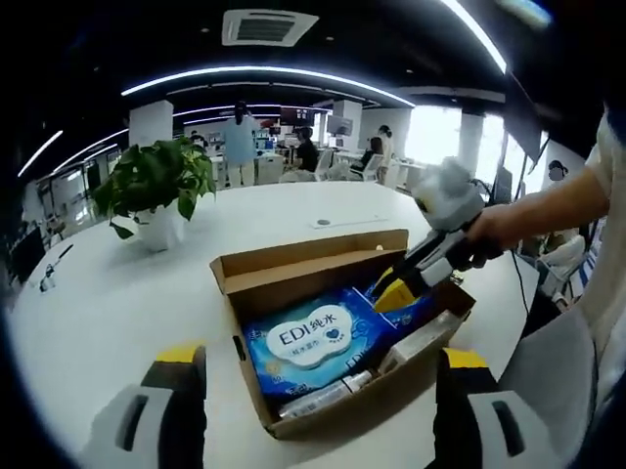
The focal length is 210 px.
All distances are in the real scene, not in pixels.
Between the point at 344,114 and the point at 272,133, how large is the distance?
2.163m

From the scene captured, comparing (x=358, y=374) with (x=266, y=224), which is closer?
(x=358, y=374)

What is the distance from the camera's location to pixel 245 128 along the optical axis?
2.011m

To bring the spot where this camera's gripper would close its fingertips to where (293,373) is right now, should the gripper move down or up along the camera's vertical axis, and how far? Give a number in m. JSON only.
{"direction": "down", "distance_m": 0.076}

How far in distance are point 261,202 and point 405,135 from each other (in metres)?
5.175

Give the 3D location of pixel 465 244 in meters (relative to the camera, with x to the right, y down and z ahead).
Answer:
(0.149, -0.011, 0.179)

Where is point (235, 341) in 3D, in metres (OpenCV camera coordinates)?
(-0.082, 0.081, 0.169)

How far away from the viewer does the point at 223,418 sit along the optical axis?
159mm

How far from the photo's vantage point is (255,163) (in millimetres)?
2658

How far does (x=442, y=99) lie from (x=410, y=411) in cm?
559.0

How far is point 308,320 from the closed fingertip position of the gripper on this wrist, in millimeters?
136

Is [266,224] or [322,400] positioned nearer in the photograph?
[322,400]

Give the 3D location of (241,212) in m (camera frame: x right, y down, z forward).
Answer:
(-0.289, -0.152, 0.680)

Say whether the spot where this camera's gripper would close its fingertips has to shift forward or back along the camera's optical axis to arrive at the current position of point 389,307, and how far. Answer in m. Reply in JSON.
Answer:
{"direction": "forward", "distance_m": 0.081}

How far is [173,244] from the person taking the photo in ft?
1.507

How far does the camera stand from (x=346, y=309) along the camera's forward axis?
0.893 ft

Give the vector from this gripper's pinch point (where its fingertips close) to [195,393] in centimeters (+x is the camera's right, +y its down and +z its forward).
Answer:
(-4.9, 0.5, -6.7)

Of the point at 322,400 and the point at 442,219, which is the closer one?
the point at 322,400

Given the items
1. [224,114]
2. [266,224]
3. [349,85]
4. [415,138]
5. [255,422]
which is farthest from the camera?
[224,114]

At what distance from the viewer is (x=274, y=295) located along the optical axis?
248 millimetres

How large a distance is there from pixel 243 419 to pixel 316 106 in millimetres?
7337

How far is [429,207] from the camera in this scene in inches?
8.13

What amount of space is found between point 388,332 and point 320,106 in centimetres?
712.5

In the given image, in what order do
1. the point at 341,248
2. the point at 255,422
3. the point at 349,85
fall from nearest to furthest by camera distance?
1. the point at 255,422
2. the point at 341,248
3. the point at 349,85

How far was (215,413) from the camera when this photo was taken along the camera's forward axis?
6.35 inches

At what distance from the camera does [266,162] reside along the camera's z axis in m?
2.721

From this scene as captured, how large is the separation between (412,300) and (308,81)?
537.8 cm
